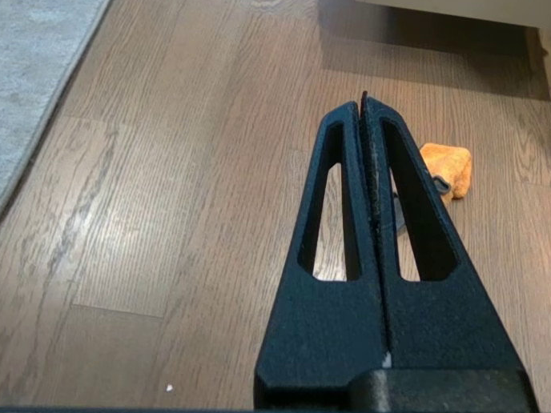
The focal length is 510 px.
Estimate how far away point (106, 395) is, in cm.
63.2
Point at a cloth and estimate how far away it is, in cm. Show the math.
Pixel: (449, 166)
Opposite edges: (440, 144), (465, 196)
Apparent size = sqrt((465 - 440)^2 + (196 - 144)^2) = 58 px
Actual size: about 9.5 cm
Depth = focal length * actual size / apparent size = 510 * 9.5 / 58 = 83.5 cm
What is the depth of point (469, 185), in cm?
84.8
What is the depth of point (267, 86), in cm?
92.4
